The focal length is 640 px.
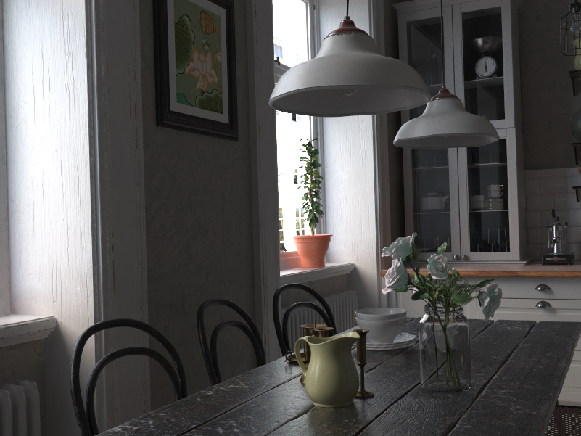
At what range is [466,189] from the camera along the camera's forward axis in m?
4.40

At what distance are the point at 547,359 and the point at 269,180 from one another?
4.89 feet

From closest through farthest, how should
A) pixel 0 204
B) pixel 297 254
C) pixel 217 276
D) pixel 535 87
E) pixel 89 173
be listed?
pixel 89 173, pixel 0 204, pixel 217 276, pixel 297 254, pixel 535 87

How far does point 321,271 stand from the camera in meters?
3.87

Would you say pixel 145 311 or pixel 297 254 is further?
pixel 297 254

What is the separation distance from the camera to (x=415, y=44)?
4580mm

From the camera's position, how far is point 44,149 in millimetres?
2134

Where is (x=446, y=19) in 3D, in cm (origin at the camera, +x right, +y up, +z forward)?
(110, 140, 446)

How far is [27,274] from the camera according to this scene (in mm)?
2173

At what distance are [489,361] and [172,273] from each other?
1.16 metres

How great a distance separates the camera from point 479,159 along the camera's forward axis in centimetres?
437

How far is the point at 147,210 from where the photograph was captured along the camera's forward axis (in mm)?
2275

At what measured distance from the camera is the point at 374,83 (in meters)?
1.32

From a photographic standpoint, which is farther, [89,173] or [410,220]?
[410,220]

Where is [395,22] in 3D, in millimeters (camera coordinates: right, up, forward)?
(789, 1463, 4778)

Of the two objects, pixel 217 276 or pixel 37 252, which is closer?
pixel 37 252

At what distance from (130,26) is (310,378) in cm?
134

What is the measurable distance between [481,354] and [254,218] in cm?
121

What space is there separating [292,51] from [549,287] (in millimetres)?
9020

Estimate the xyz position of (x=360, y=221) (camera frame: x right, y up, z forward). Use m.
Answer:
(0.47, -0.02, 4.31)

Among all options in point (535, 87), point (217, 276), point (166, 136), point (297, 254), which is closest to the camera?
point (166, 136)

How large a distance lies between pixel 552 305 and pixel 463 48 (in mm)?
1867

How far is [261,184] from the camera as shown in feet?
9.52
